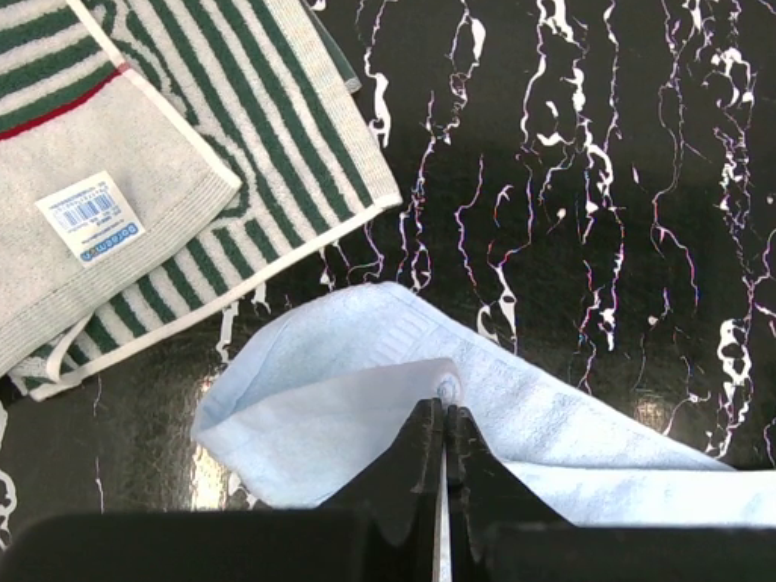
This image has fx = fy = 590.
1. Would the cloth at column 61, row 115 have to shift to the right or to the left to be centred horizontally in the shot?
right
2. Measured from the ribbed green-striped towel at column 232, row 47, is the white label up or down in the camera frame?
down
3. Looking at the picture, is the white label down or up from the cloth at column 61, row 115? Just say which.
down
